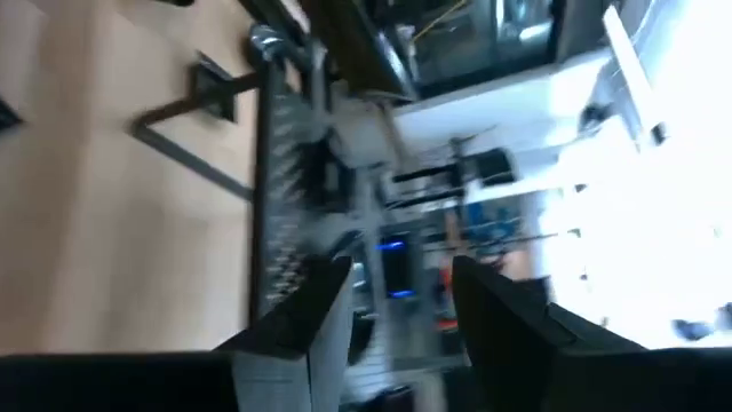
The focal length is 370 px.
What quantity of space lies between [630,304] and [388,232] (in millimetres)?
2359

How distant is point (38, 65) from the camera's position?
24.3 cm

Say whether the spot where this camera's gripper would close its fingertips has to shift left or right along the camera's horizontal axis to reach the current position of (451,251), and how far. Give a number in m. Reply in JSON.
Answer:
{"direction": "right", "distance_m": 0.681}

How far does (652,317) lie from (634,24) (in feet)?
8.377

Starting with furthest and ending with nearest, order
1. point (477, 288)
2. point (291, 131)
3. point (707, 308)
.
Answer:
point (707, 308)
point (291, 131)
point (477, 288)

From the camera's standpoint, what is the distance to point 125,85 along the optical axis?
0.995ft

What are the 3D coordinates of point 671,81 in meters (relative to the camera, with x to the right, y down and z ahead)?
(2.281, -0.951, 2.798)

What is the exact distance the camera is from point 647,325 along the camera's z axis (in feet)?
10.836

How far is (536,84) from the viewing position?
4406mm

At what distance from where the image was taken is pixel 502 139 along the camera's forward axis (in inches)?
187.11

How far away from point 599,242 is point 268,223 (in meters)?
4.055

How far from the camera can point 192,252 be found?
13.33 inches

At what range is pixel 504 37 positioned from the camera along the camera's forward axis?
4.211 metres

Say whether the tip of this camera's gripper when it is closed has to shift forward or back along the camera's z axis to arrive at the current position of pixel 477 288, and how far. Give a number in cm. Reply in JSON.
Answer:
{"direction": "back", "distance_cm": 2.4}

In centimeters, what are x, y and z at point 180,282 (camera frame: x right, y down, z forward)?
(-16.7, 6.5, 31.8)

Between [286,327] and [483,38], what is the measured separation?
15.828 feet

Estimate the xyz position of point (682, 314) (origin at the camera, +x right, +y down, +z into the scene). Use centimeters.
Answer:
(261.7, 91.2, 310.3)

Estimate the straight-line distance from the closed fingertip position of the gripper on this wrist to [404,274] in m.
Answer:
2.853

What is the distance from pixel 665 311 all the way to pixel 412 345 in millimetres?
2244

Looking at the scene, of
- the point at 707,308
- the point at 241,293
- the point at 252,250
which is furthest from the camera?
the point at 707,308

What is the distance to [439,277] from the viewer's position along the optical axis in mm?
3353

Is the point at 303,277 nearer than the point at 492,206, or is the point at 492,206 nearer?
the point at 303,277

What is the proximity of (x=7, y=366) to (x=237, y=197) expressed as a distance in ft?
1.320

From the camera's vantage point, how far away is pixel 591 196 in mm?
3704

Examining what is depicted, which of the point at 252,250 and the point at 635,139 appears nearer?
the point at 252,250

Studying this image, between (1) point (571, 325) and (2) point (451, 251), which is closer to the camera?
(1) point (571, 325)

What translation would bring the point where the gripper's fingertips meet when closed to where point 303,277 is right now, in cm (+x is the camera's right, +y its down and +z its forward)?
(-5.6, 2.8, 13.6)
